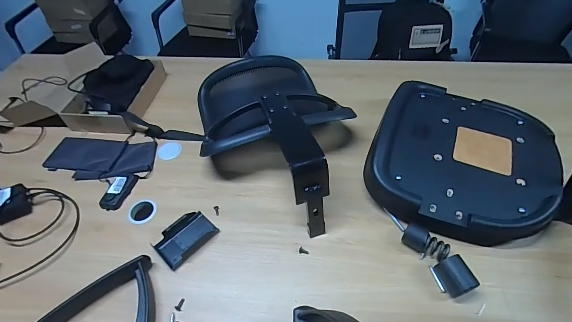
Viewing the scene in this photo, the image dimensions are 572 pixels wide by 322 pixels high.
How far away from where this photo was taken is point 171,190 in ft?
2.627

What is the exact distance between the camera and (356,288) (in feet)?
2.020

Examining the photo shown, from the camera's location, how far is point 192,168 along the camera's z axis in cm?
84.3

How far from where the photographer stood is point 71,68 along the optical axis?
1.188 meters

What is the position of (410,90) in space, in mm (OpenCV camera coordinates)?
(360, -203, 878)

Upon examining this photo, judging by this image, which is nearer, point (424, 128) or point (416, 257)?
point (416, 257)

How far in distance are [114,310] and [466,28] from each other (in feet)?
7.564

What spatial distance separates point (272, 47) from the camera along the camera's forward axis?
7.672 ft

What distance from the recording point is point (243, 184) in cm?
79.8

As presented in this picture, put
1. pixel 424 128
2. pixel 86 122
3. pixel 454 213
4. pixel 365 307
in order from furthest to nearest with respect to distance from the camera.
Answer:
pixel 86 122 > pixel 424 128 > pixel 454 213 > pixel 365 307

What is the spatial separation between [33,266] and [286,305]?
55.9 cm

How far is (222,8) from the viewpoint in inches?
74.23

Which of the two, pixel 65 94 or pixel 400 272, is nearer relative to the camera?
pixel 400 272

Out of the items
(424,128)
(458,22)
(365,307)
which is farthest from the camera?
(458,22)

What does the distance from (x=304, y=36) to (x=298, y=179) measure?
2239mm

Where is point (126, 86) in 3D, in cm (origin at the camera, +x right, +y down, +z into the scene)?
(-52.1, -24.3, 99.2)

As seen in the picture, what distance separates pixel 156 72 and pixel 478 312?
1.142 m

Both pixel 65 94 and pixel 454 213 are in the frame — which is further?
pixel 65 94

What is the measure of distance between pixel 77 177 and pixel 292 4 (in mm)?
2149

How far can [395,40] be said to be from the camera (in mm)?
1260

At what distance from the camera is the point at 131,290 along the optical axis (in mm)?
622

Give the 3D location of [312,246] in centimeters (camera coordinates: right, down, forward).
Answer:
(5.9, 19.1, 67.7)

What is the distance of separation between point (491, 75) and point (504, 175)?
2.246 ft
